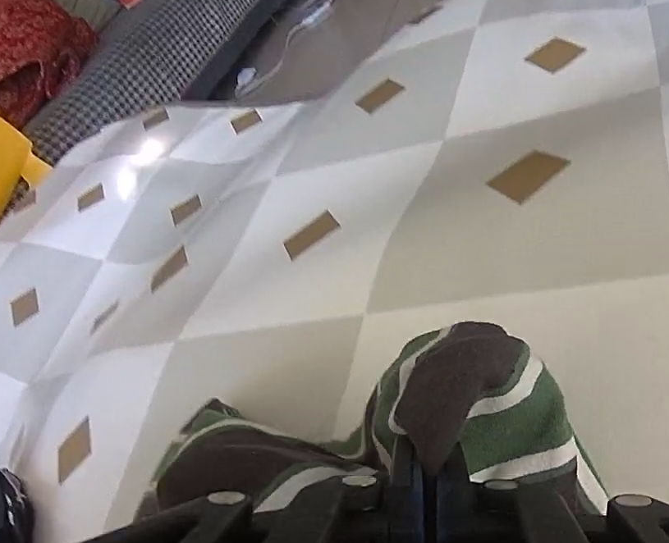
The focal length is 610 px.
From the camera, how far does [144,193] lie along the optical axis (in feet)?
2.731

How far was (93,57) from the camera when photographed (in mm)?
1401

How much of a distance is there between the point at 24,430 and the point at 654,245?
0.589 m

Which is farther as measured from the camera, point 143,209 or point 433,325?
point 143,209

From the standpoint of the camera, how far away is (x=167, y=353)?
0.451 meters

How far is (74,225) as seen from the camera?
0.812m

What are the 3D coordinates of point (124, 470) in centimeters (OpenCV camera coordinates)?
(-14.9, 13.4, 39.2)

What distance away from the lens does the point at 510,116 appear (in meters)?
0.448

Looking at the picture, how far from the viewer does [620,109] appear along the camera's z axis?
360 millimetres

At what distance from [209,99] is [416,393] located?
63.79 inches

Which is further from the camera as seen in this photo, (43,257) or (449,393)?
(43,257)

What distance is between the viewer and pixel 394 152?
1.625 ft

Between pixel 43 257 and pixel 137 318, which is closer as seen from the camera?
pixel 137 318

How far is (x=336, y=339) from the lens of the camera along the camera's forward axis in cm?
35.2

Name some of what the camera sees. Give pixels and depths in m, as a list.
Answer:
- striped garment [482,397]: 0.136 m
- checked sofa [170,69]: 1.476 m

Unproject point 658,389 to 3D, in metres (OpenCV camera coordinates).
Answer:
(0.131, 0.047, 0.221)

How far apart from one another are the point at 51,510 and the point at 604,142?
47.2 centimetres

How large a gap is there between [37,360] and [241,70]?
1.294 m
